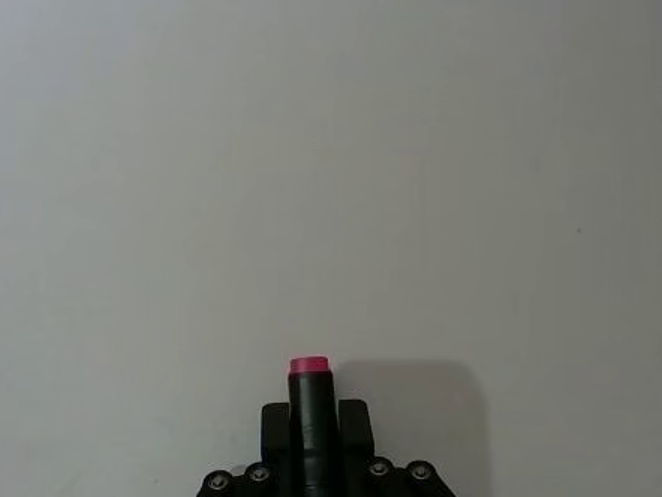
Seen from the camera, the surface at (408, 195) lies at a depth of 222 millimetres.
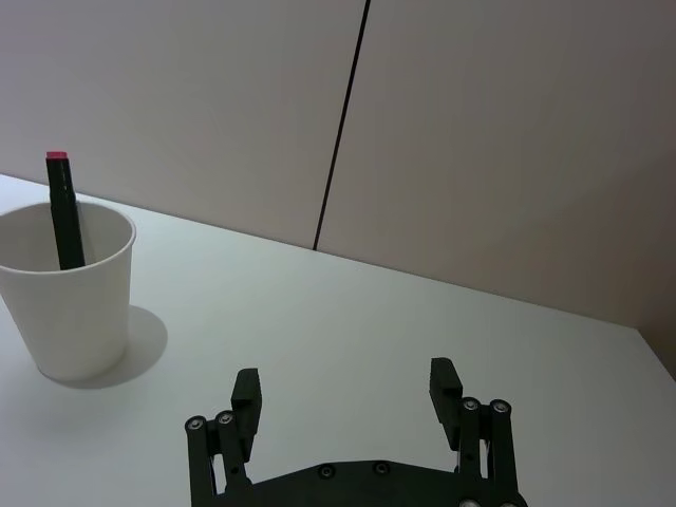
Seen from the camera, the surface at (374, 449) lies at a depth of 324 millimetres.
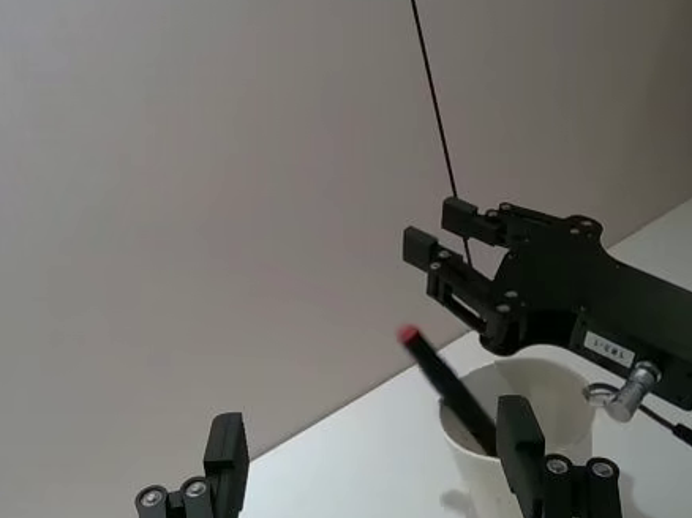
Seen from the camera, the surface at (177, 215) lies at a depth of 468 millimetres.
